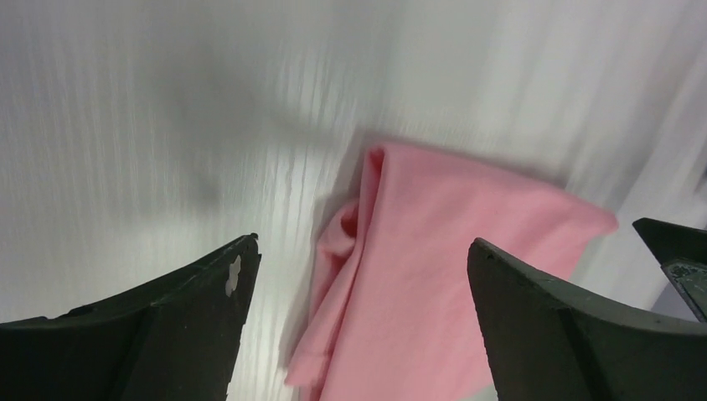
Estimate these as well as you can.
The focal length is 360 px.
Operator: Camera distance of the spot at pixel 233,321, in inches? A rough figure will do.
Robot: approximately 5in
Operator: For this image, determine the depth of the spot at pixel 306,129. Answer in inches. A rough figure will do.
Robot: approximately 7in
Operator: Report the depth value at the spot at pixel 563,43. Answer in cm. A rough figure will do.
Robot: approximately 22cm
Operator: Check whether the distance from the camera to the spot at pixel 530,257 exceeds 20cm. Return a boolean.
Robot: true
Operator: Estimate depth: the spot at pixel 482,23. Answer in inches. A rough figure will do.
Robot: approximately 7in
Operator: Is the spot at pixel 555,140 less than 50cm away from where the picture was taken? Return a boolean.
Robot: true
